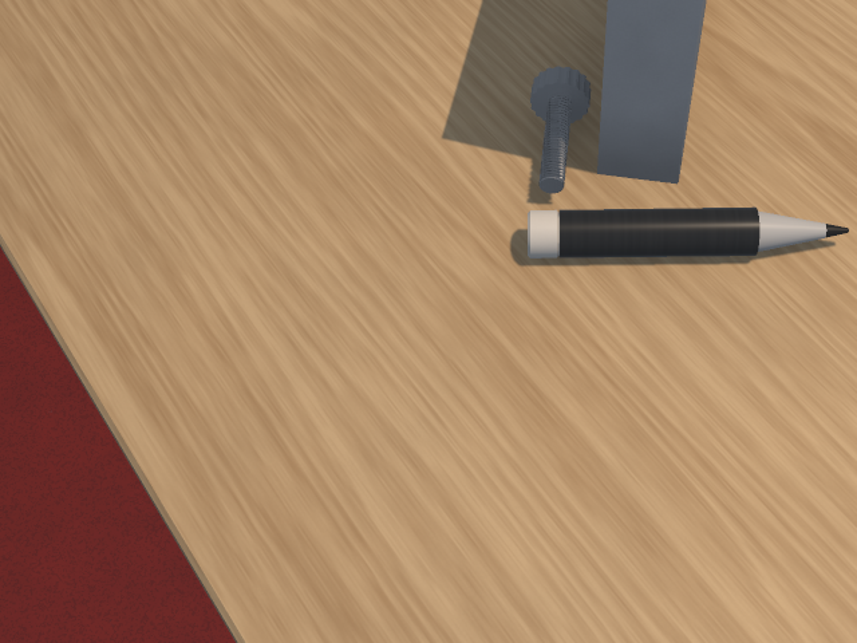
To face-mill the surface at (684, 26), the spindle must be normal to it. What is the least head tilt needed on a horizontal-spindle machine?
Approximately 0°.
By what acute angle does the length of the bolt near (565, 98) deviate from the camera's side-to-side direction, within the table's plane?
Approximately 82°.
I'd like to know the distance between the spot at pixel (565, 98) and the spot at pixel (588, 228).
Approximately 68 millimeters.
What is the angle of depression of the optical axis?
Approximately 55°.
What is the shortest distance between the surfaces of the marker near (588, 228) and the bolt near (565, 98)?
Approximately 12 millimeters.
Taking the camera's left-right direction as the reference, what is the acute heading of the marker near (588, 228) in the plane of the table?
Approximately 2°.
